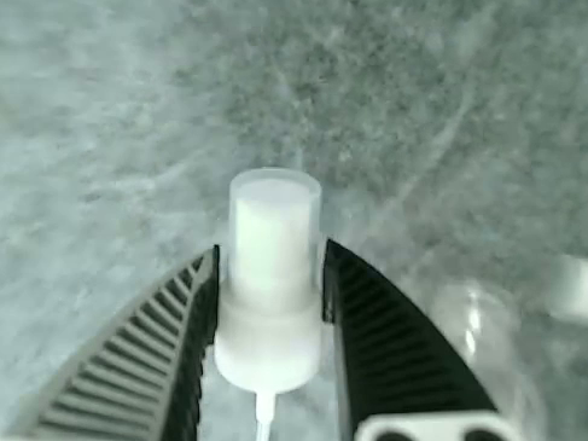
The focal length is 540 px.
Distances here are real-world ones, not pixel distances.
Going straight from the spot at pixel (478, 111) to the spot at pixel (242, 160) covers 2.2 in.
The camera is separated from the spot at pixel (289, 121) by 5.0 in.
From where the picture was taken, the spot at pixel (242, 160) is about 5.2 in away.
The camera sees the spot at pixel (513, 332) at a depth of 5.8 in.
